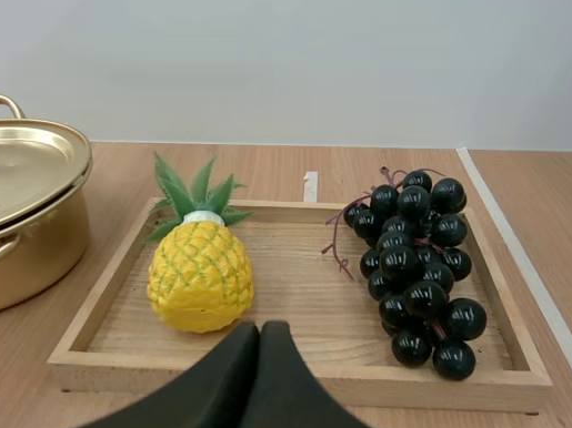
Depth reading at the spot at pixel (42, 266)? (Unit: cm) Answer in a sentence. Answer: The spot at pixel (42, 266) sits about 29.0 cm away.
Depth reading at the spot at pixel (257, 89)? (Unit: cm) Answer in a sentence. Answer: The spot at pixel (257, 89) sits about 45.1 cm away.
Depth reading at the spot at pixel (477, 156)? (Unit: cm) Answer in a sentence. Answer: The spot at pixel (477, 156) sits about 45.0 cm away.
Depth reading at the spot at pixel (171, 115)? (Unit: cm) Answer in a sentence. Answer: The spot at pixel (171, 115) sits about 47.6 cm away.
Depth reading at the spot at pixel (489, 296)? (Unit: cm) Answer in a sentence. Answer: The spot at pixel (489, 296) sits about 27.0 cm away.
Depth reading at the spot at pixel (487, 330)? (Unit: cm) Answer in a sentence. Answer: The spot at pixel (487, 330) sits about 25.3 cm away.
What depth would a depth sensor at the camera report for the spot at pixel (278, 18)? (Unit: cm) Tell me briefly. Answer: Somewhere near 40.9 cm.
